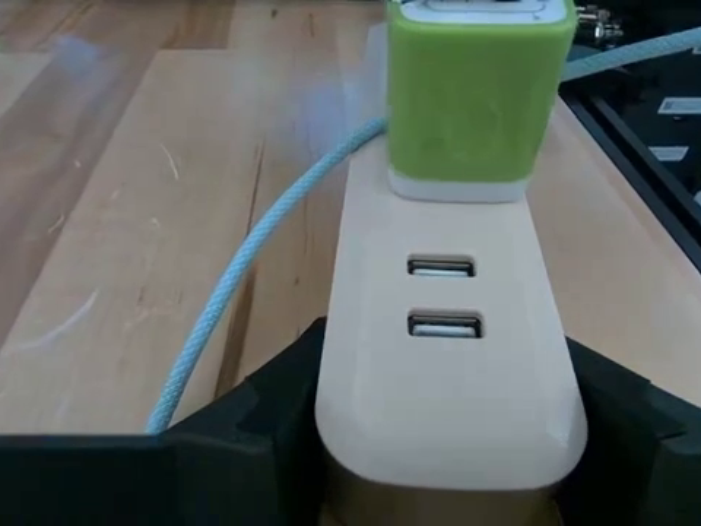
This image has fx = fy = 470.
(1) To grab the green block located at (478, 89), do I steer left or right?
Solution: Should be right.
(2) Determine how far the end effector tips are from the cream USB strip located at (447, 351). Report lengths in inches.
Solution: 1.2 inches away.
